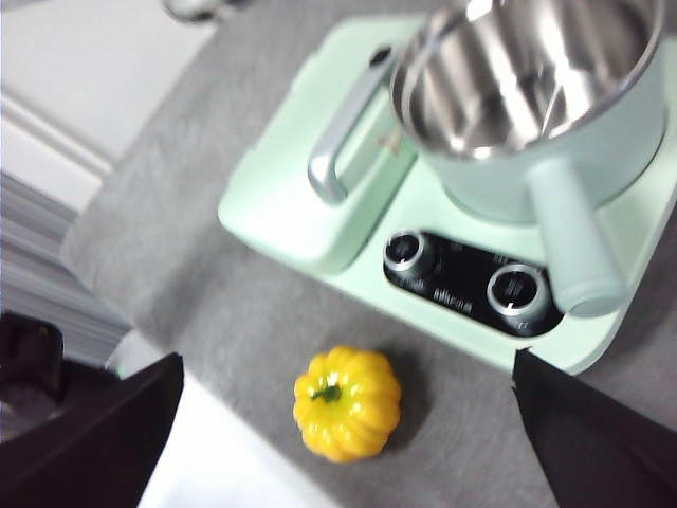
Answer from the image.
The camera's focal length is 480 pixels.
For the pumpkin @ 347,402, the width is 8.0cm.
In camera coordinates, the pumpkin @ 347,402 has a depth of 33.6cm.
